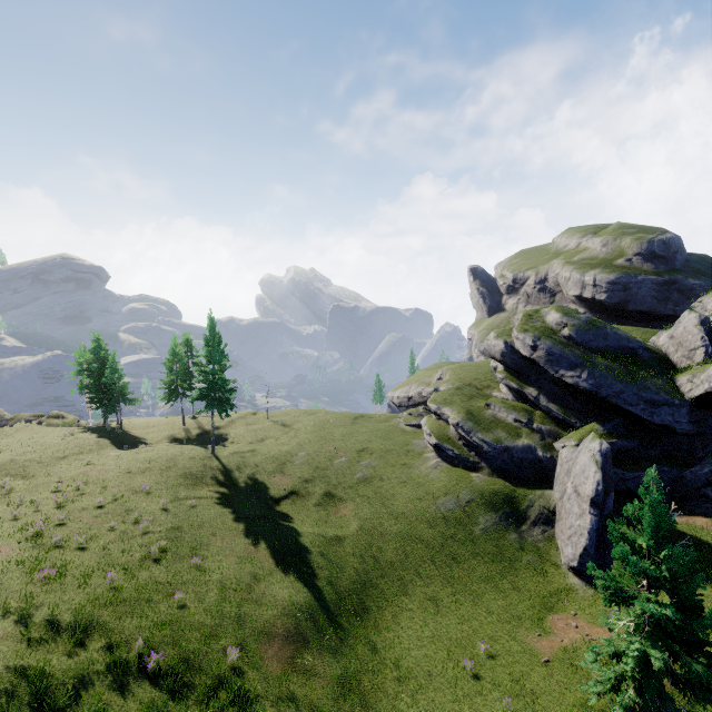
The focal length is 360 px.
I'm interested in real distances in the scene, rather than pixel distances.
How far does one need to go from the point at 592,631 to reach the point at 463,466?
15886 mm

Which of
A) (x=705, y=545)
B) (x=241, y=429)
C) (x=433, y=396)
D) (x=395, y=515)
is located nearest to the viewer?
(x=705, y=545)

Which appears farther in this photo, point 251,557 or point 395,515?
point 395,515

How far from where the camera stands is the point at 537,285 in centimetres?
6106

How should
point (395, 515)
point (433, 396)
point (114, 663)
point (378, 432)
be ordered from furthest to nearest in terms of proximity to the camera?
point (378, 432) > point (433, 396) > point (395, 515) > point (114, 663)

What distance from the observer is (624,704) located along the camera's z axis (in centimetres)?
1156

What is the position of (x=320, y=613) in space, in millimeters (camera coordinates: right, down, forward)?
(-2026, 14887, 20578)

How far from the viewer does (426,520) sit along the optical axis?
29.4m

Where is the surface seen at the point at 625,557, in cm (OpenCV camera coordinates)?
(894, 669, 1180)

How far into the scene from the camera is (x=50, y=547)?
20.1 meters

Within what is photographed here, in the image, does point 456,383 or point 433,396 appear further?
point 456,383

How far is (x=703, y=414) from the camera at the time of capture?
26.1 meters

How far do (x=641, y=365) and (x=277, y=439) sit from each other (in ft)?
128

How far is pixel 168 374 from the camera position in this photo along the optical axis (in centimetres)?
5106

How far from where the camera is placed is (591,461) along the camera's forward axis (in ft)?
81.5

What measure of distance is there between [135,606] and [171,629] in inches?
89.0

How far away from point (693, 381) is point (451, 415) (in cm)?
1942

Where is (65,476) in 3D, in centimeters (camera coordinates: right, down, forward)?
(-2528, 1049, 3094)

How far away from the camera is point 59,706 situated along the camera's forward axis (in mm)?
11758

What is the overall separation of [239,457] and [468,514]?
78.1 feet

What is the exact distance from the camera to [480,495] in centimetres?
3061

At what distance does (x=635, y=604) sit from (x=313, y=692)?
46.6ft

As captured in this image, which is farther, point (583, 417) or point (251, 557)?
point (583, 417)
